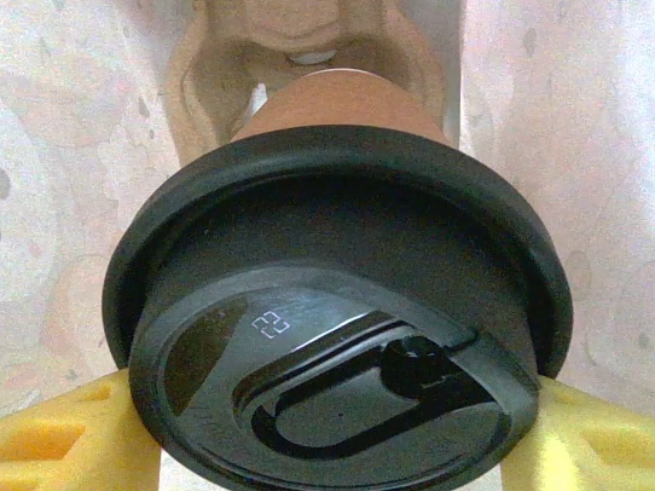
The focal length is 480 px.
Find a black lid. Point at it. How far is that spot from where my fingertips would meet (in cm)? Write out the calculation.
Where the fingertips would meet: pixel (333, 400), depth ~ 9.4 cm
Black lid: pixel (337, 312), depth ~ 7.3 cm
Ahead = object depth - fingertip depth = 7.3 - 9.4 = -2.1 cm
Right of the fingertips ~ 0.0 cm
Down from the fingertips ~ -2.1 cm
Total distance = sqrt(ahead**2 + right**2 + down**2) = sqrt((-2.1)**2 + 0.0**2 + (-2.1)**2) = 3.0 cm
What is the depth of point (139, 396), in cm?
8.1
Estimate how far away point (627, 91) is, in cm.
20.9
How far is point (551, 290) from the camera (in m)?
0.086
